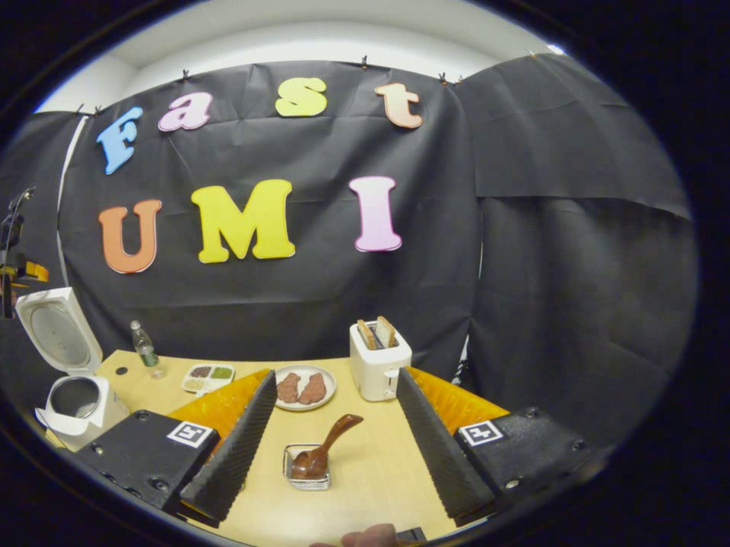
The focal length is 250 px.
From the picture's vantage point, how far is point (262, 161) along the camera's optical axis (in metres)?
0.729

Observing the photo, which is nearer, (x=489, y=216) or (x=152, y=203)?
(x=152, y=203)

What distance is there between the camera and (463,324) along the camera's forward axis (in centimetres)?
106.3

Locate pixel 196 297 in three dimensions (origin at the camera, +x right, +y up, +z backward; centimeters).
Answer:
(-61.4, -9.9, -73.6)

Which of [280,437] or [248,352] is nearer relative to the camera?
[280,437]

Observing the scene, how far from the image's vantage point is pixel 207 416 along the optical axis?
0.072m

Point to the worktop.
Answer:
(366, 463)

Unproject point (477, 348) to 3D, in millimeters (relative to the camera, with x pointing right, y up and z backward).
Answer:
(529, -381, -993)

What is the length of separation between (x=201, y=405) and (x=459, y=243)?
3.396 feet

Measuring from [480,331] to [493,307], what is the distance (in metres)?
0.154

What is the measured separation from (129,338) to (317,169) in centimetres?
113.2

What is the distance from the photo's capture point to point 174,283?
0.700 meters

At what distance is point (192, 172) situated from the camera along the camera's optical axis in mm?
653

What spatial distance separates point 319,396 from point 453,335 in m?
0.732

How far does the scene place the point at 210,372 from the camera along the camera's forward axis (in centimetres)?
60.1

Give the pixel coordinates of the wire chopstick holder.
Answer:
[307,476]

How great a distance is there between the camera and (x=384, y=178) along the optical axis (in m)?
0.854

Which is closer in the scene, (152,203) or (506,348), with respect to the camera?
(152,203)

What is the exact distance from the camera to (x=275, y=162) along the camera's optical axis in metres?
0.745
